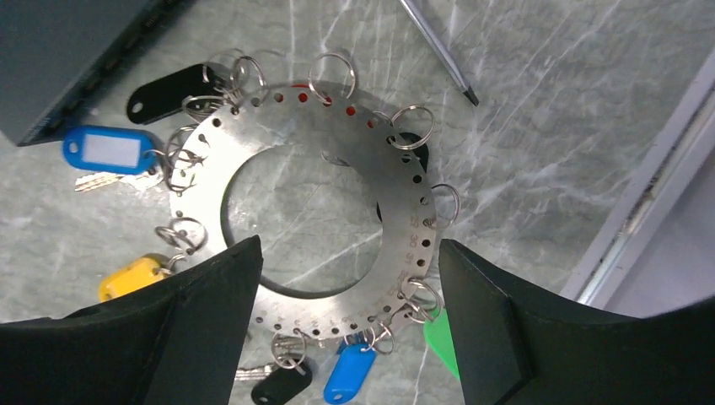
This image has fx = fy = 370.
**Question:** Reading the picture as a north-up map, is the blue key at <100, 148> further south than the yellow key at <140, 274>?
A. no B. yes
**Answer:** A

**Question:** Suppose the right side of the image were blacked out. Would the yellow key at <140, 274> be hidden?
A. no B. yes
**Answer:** A

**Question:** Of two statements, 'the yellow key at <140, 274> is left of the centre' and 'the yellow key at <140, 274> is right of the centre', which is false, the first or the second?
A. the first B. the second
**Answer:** B

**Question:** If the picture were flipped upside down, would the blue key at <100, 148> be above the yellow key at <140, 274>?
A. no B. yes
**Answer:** A

